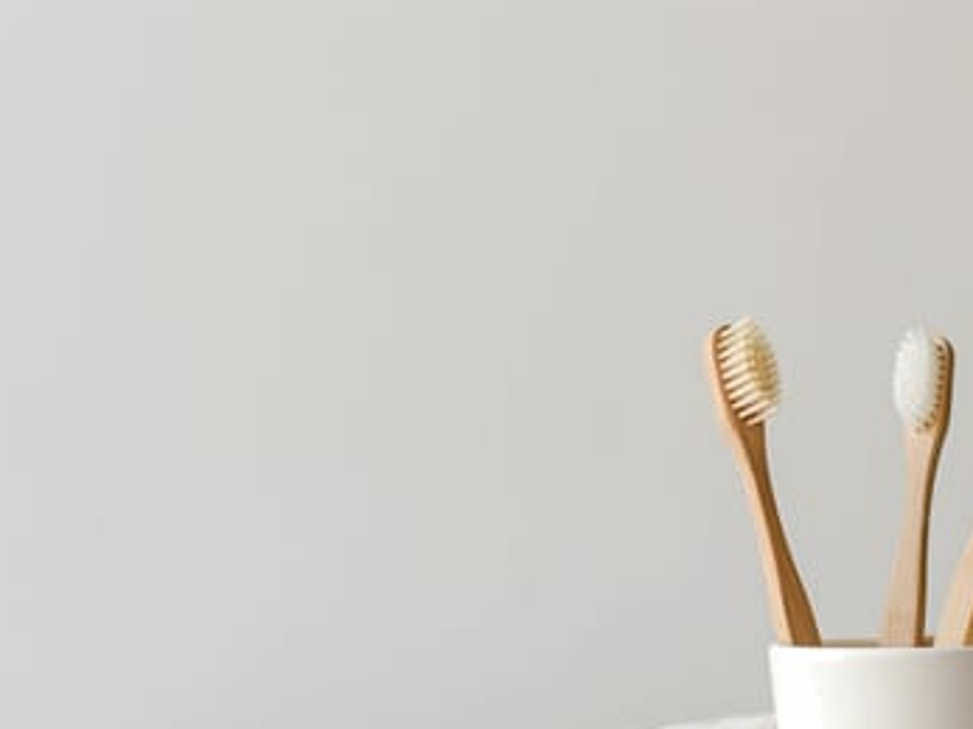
Question: What is the maximum extent of the cream bristle near column 747, row 371?
Answer: About 31 mm

